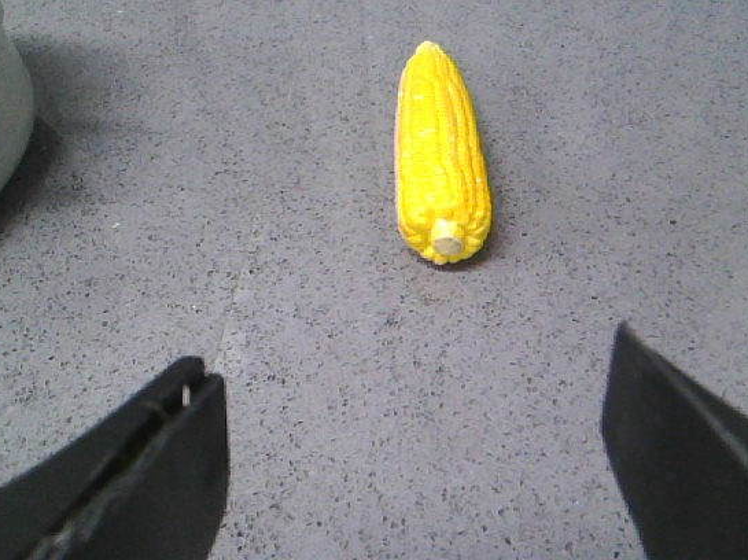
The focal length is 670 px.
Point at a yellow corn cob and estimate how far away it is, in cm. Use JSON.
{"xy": [443, 192], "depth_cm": 33.8}
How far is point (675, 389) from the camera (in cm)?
9.4
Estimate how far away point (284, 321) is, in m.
0.344
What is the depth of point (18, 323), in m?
0.349
